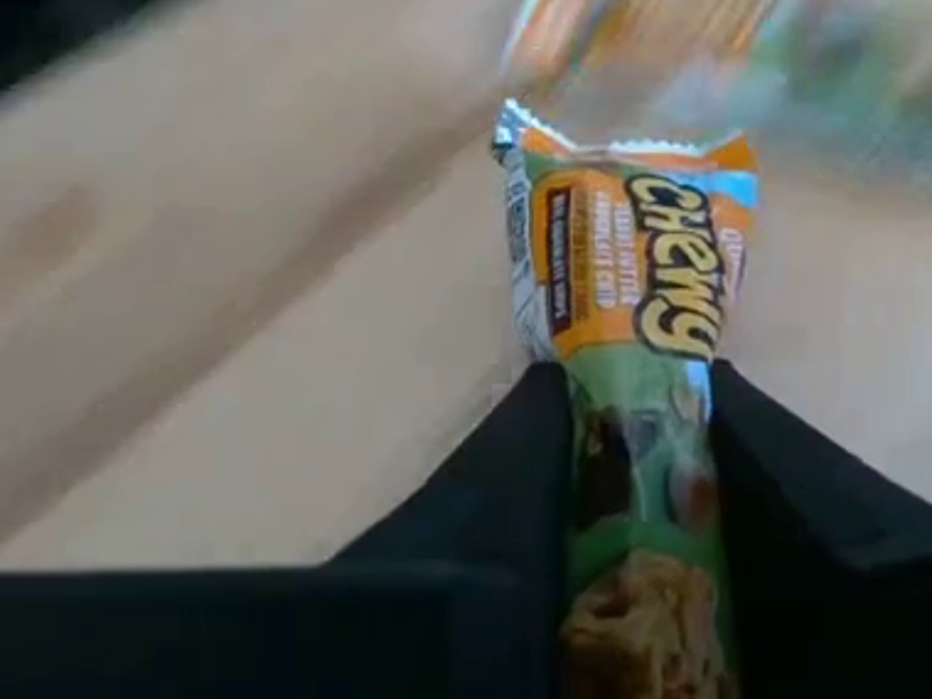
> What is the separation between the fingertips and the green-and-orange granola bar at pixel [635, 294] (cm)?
1.8 centimetres, roughly.
